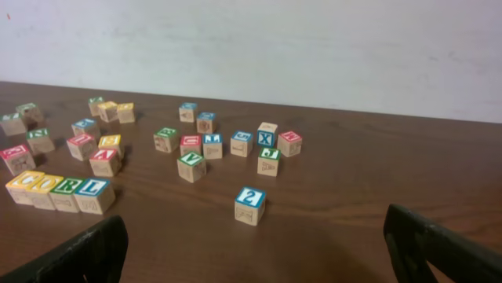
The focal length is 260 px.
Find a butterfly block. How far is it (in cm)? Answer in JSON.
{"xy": [192, 168], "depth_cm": 35.6}
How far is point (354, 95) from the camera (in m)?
0.578
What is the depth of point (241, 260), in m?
0.266
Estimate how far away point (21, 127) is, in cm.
46.5
